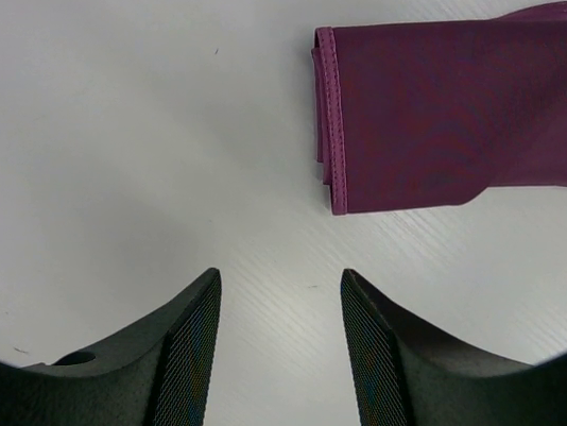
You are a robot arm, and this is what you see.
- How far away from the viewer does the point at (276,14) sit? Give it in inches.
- 9.3 in
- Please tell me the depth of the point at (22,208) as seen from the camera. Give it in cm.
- 26.1 cm
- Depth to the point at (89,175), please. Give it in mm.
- 255 mm
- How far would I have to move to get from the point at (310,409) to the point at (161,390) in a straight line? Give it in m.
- 0.232 m
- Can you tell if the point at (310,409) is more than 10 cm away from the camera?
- yep
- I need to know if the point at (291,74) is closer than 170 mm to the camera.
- nope
